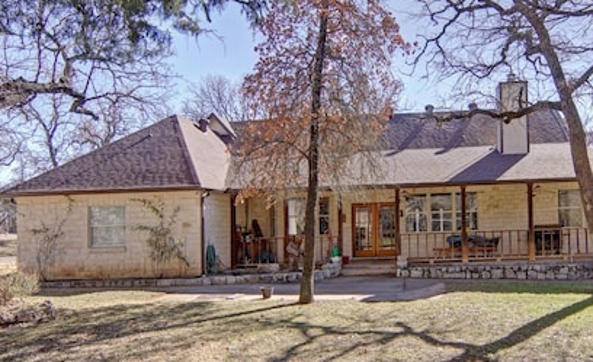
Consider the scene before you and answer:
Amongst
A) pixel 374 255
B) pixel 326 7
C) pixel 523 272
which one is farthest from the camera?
pixel 374 255

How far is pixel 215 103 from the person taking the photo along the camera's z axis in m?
37.5

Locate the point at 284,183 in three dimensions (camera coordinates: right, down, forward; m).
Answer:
(-0.23, 0.06, 10.55)

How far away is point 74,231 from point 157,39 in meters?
7.79

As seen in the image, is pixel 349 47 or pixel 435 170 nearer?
pixel 349 47

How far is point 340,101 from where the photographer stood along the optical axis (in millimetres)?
9753

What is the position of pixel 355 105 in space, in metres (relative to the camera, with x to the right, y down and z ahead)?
(1.08, -1.37, 9.73)

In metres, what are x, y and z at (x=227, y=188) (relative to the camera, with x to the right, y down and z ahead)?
(-2.02, 0.23, 15.95)

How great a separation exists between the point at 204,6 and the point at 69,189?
840cm

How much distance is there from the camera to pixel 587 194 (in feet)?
36.1

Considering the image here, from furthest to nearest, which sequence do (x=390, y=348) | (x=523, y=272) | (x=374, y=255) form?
(x=374, y=255)
(x=523, y=272)
(x=390, y=348)

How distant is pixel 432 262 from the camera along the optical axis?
1524 centimetres

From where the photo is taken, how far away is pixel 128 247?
15334 millimetres

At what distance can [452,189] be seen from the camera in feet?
55.5

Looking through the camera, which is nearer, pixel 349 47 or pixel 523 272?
pixel 349 47

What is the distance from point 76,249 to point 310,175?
873 cm

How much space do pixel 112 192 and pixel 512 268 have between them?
11.4 m

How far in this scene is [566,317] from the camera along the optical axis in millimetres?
8247

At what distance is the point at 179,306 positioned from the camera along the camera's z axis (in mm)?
10687

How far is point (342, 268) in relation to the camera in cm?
1622

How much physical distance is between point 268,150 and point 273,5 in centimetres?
258

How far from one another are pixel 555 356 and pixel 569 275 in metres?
9.43
